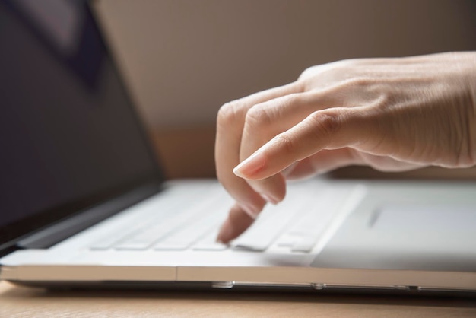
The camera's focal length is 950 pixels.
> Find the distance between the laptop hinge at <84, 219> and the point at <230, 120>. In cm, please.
Approximately 12.6 centimetres.
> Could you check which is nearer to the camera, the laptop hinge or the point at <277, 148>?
the point at <277, 148>
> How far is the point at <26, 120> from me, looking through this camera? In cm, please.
It's 53.3 centimetres away.
